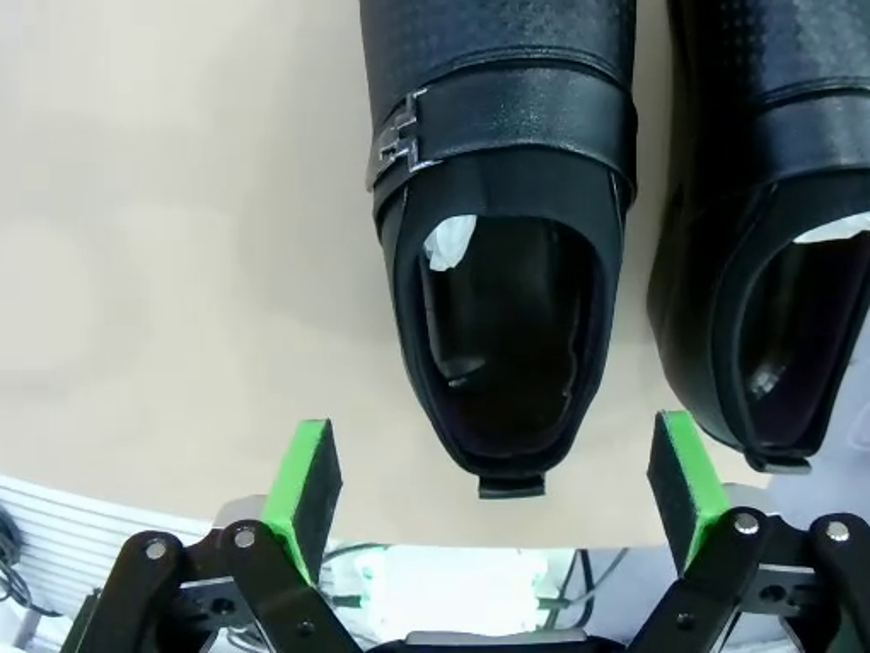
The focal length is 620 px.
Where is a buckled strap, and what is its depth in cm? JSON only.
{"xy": [560, 108], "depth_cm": 14.5}
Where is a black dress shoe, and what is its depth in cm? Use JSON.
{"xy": [787, 125], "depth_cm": 15.9}
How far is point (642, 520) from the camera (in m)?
0.361
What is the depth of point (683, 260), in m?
0.216
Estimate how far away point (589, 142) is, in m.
0.147
